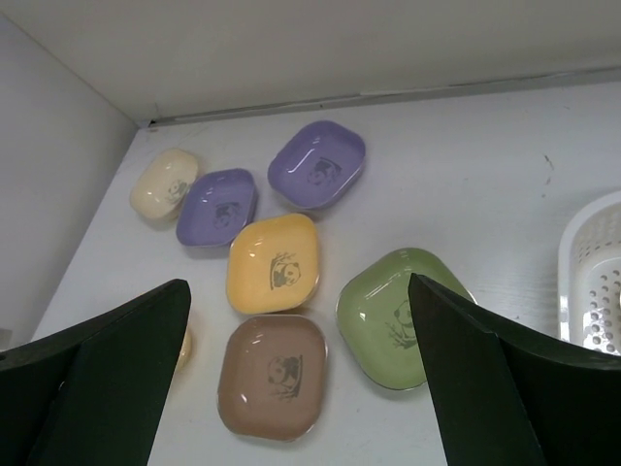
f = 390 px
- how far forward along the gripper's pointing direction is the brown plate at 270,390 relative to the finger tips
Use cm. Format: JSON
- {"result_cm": 7.9}
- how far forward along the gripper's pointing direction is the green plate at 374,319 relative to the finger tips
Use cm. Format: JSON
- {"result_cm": 14.1}
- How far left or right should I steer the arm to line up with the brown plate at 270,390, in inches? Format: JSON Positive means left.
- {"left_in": 1.9}
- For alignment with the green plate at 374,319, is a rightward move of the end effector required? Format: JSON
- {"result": true}
